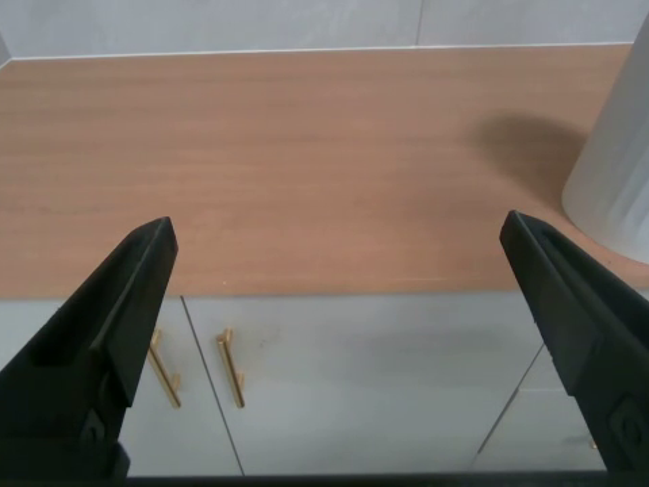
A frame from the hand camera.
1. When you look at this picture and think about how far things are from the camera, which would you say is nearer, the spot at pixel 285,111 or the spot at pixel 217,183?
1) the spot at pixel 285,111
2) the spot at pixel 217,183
2)
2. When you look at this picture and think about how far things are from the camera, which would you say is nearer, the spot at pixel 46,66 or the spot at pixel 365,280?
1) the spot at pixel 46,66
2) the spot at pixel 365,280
2)
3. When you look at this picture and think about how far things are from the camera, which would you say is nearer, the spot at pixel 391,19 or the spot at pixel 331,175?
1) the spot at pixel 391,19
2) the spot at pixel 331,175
2)
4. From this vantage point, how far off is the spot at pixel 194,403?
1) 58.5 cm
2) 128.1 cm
1)
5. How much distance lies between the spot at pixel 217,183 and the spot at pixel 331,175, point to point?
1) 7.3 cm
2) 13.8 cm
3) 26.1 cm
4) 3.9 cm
2)
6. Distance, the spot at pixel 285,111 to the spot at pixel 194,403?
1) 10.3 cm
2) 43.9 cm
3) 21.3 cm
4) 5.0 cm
2)
